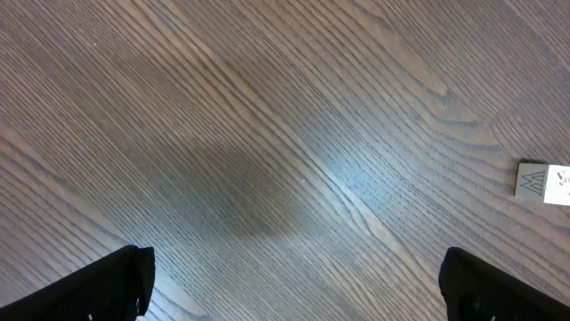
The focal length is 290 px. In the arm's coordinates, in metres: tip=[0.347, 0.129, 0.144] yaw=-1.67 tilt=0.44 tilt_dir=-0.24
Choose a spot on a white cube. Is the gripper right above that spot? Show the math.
White cube: at (543, 182)
Spot straight below the gripper: (273, 198)
Offset right in the image: about 0.214 m
Offset up in the image: about 0.016 m
Image right, in the arm's axes = (cos(yaw), sin(yaw)) = (cos(-1.67), sin(-1.67)) = (-0.099, -0.995)
Image up, in the arm's axes = (-sin(yaw), cos(yaw)) = (0.995, -0.099)
Move = offset right * image right + offset up * image up = 0.214 * (-0.099, -0.995) + 0.016 * (0.995, -0.099) = (-0.005, -0.215) m
New position = tip + move = (0.347, 0.129) + (-0.005, -0.215) = (0.342, -0.086) m
Length of the move = sqrt((-0.005)^2 + (-0.215)^2) = 0.215 m
Lined up (within 0.02 m)? 0.215 >= 0.02, so no
